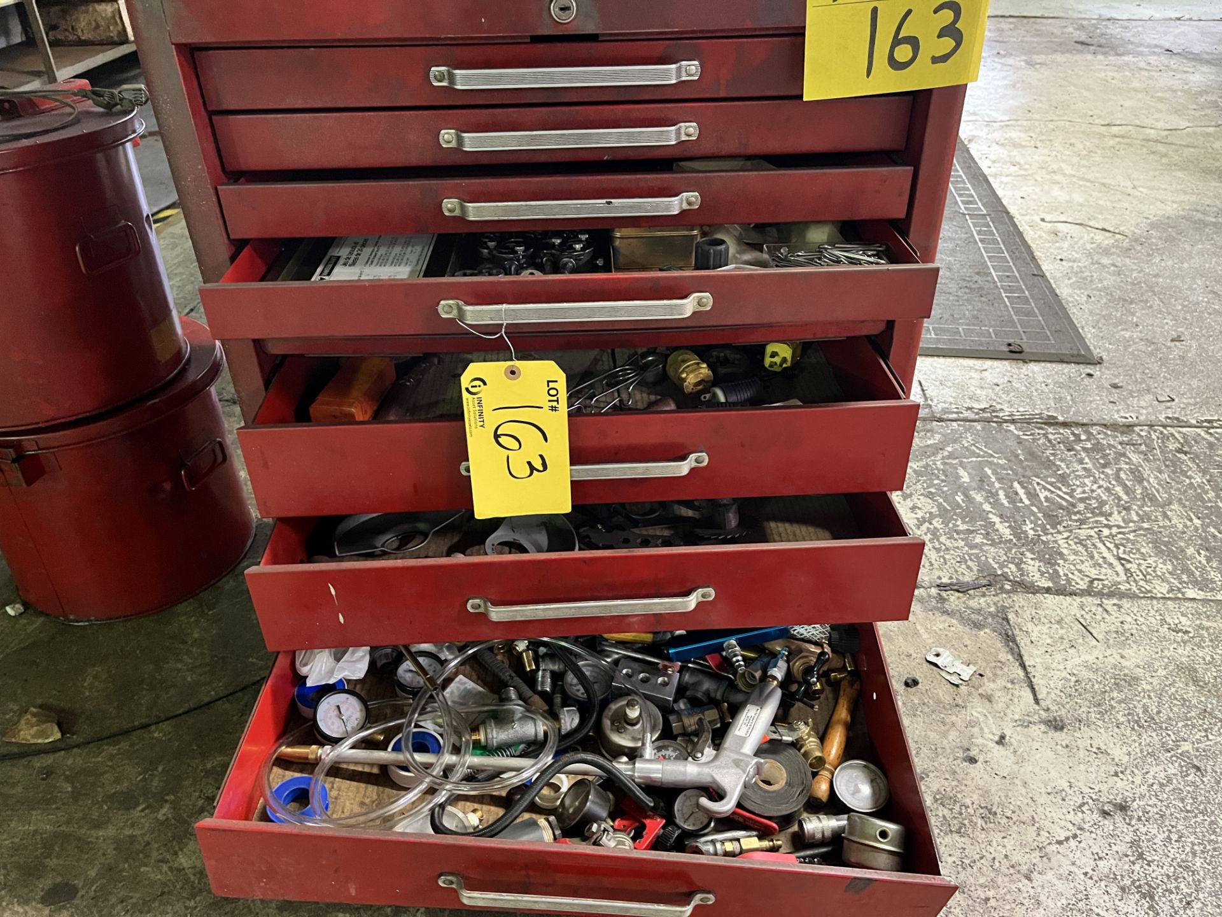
Q: Check: the screwdriver with wooden handle at (x=836, y=739) nearer than 900 millimeters to camera?
A. Yes
B. No
A: B
Q: Depth reading at the blue plastic part at (x=718, y=641)?
A. 558 millimeters
B. 1216 millimeters
A: B
Q: Compute the depth of the black rubber hose at (x=536, y=790) in camera coordinates.
A. 1758 millimeters
B. 2993 millimeters
C. 1033 millimeters
D. 5095 millimeters
A: C
Q: When you look at this photo, can you tell me which of the two, pixel (x=382, y=530) or the yellow lot tag at (x=517, y=438), is positioned farther away from the camera that took it?
A. the yellow lot tag at (x=517, y=438)
B. pixel (x=382, y=530)
A: B
